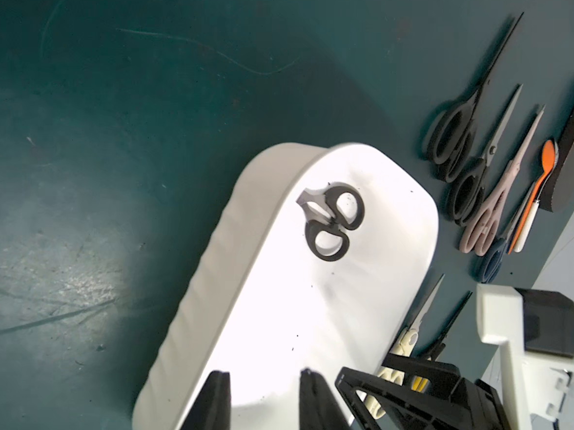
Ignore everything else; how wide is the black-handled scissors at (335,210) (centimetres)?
4.6 cm.
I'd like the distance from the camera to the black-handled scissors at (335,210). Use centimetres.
23.6 cm.
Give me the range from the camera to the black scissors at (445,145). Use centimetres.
32.0 cm.
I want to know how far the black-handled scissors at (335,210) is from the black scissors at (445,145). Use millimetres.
161 mm.
